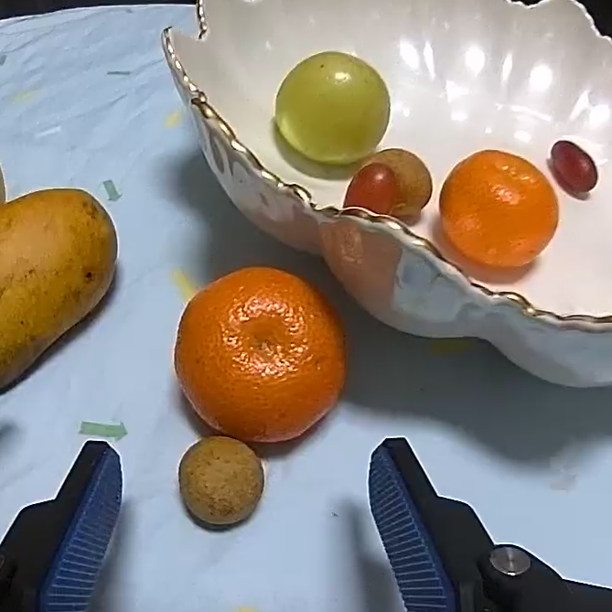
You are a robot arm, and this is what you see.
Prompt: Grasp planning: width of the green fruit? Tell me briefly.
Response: Maybe 4.6 cm.

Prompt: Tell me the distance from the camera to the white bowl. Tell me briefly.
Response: Its depth is about 28.8 cm.

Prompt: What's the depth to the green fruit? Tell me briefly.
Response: Its depth is about 20.8 cm.

